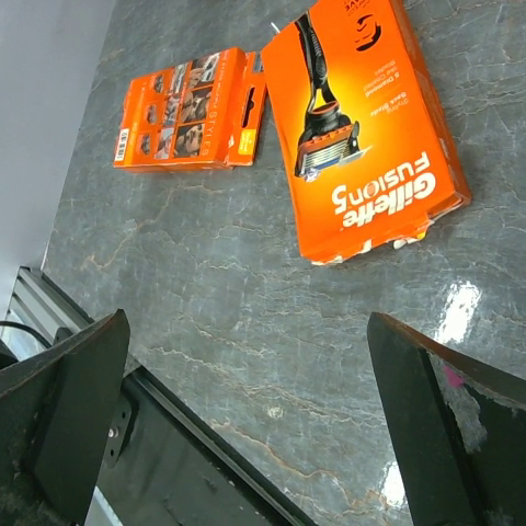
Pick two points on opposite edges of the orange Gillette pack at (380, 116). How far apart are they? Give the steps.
Actual size ≈ 10.6 cm
Endpoints: (280, 143), (438, 102)
Size in the image = √((438 − 280)² + (143 − 102)²) = 163 px
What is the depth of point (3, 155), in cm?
62.1
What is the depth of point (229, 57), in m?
0.36
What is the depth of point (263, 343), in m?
0.32
